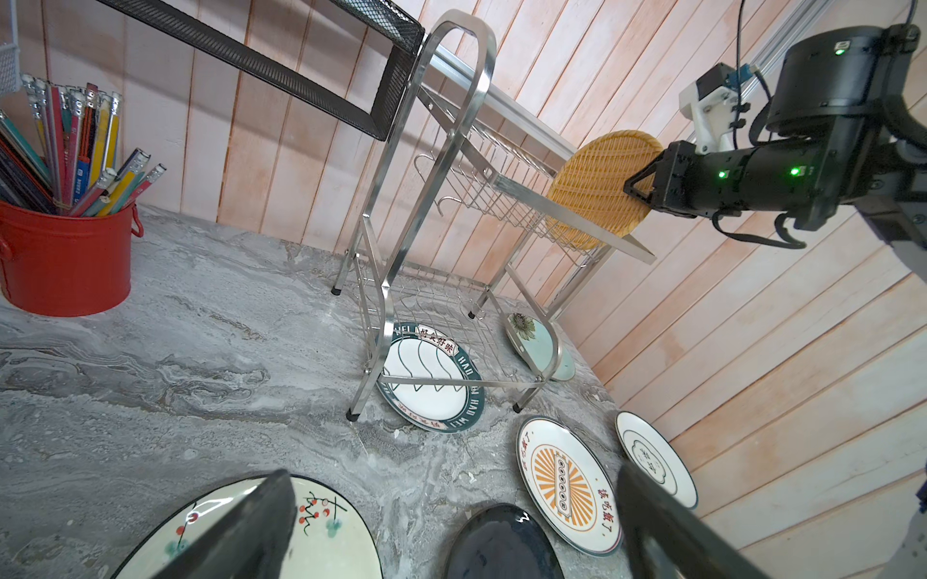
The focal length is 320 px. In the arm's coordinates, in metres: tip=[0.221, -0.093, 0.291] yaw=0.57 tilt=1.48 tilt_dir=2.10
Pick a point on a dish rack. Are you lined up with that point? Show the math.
Dish rack: at (500, 179)
Going straight down, the gripper lands: below the picture
Offset right in the picture: about 0.023 m
Offset up in the picture: about 0.222 m
Picture right, in the arm's axes = (cos(yaw), sin(yaw)) = (cos(0.57), sin(0.57)) = (0.842, 0.540)
Picture up, in the arm's axes = (-sin(yaw), cos(yaw)) = (-0.540, 0.842)
Move = offset right * picture right + offset up * picture up = 0.023 * (0.842, 0.540) + 0.222 * (-0.540, 0.842) = (-0.101, 0.199) m
Goal = tip + move = (0.221, -0.093) + (-0.101, 0.199) = (0.120, 0.106) m
Distance to move = sqrt((-0.101)^2 + 0.199^2) = 0.223 m
Lined up (within 0.02 m)? 0.223 >= 0.02, so no
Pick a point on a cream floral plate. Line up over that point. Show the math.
Cream floral plate: at (333, 549)
Going straight down, the gripper lands: below the picture
Offset right in the picture: about 0.022 m
Offset up in the picture: about 0.089 m
Picture right, in the arm's axes = (cos(yaw), sin(yaw)) = (cos(0.57), sin(0.57)) = (0.842, 0.540)
Picture up, in the arm's axes = (-sin(yaw), cos(yaw)) = (-0.540, 0.842)
Move = offset right * picture right + offset up * picture up = 0.022 * (0.842, 0.540) + 0.089 * (-0.540, 0.842) = (-0.030, 0.087) m
Goal = tip + move = (0.221, -0.093) + (-0.030, 0.087) = (0.191, -0.006) m
Distance to move = sqrt((-0.030)^2 + 0.087^2) = 0.092 m
Lined up already (within 0.02 m)? 0.092 >= 0.02, so no
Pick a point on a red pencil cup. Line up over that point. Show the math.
Red pencil cup: at (72, 270)
Going straight down, the gripper lands: below the picture
Offset right in the picture: about -0.297 m
Offset up in the picture: about 0.228 m
Picture right, in the arm's axes = (cos(yaw), sin(yaw)) = (cos(0.57), sin(0.57)) = (0.842, 0.540)
Picture up, in the arm's axes = (-sin(yaw), cos(yaw)) = (-0.540, 0.842)
Move = offset right * picture right + offset up * picture up = -0.297 * (0.842, 0.540) + 0.228 * (-0.540, 0.842) = (-0.373, 0.032) m
Goal = tip + move = (0.221, -0.093) + (-0.373, 0.032) = (-0.152, -0.061) m
Distance to move = sqrt((-0.373)^2 + 0.032^2) = 0.374 m
Lined up already (within 0.02 m)? 0.374 >= 0.02, so no
